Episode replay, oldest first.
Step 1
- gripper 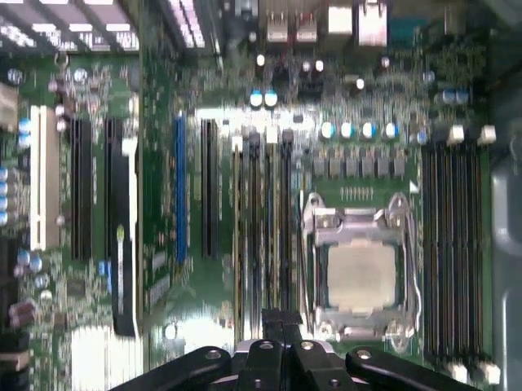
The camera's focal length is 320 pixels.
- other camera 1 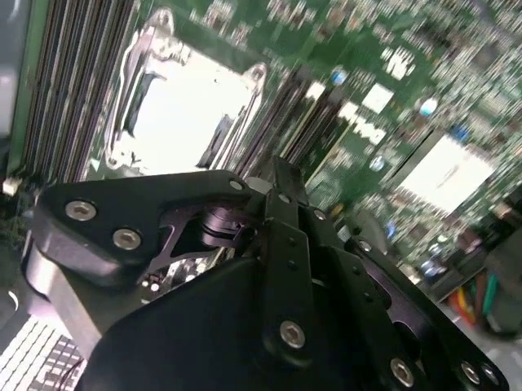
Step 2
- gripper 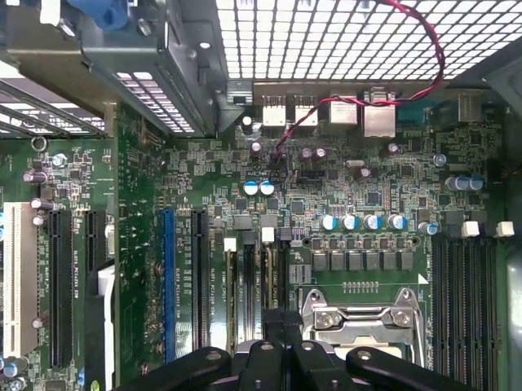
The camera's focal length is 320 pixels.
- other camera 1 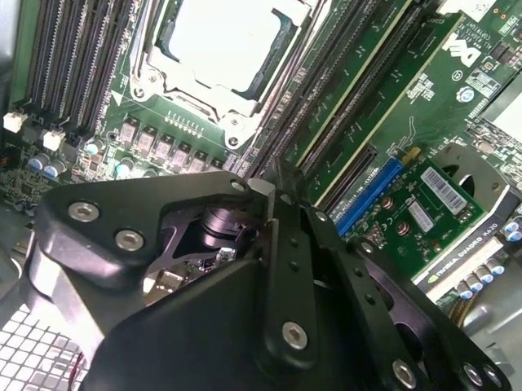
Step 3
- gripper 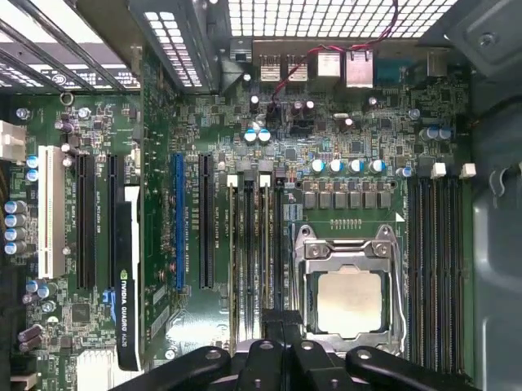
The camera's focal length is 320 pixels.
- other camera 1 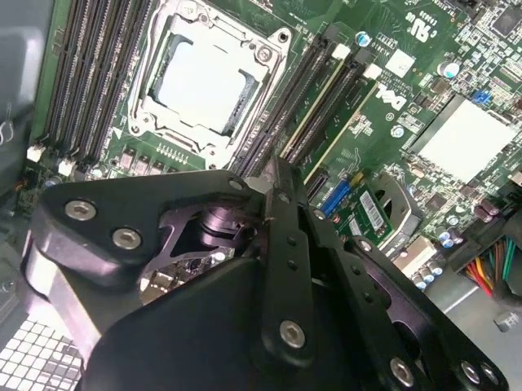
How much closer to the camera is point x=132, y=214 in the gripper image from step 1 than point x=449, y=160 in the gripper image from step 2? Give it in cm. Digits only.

5.8

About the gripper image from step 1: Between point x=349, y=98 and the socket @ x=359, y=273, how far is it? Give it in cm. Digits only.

11.4

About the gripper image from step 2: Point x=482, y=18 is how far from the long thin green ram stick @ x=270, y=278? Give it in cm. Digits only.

15.2

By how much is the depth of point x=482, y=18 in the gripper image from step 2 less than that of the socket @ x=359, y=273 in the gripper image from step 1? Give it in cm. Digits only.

9.7

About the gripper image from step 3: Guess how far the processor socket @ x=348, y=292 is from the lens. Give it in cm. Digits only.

21.6

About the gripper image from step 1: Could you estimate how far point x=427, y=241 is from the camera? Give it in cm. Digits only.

21.0

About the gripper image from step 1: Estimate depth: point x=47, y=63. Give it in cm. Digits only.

20.8

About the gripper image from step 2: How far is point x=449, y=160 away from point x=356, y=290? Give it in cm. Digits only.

9.8

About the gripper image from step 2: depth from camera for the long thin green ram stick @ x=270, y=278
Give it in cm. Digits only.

19.0

